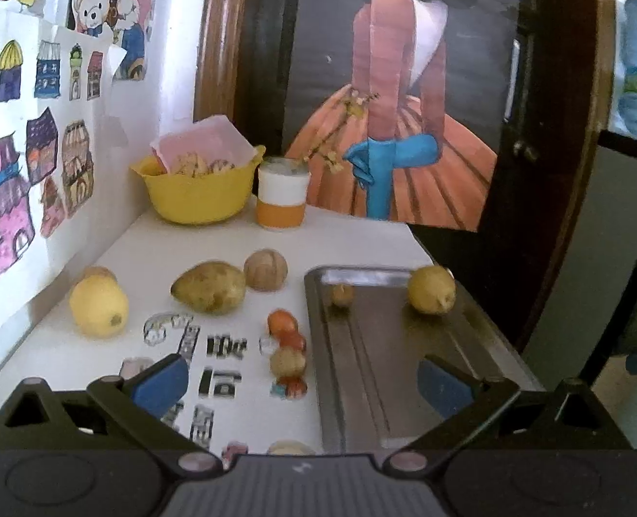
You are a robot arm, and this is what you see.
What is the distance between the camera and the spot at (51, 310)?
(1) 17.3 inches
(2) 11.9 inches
2

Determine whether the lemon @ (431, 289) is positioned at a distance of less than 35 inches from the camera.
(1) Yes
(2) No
1

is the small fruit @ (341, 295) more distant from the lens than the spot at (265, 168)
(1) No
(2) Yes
1

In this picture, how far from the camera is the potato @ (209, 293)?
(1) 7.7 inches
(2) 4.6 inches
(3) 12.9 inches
3

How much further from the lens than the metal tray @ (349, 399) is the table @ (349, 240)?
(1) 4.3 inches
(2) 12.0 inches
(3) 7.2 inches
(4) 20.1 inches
2

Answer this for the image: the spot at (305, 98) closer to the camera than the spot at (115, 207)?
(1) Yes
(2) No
2

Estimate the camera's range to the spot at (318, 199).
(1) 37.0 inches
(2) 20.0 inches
1

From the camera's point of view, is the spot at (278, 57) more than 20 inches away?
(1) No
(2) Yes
2

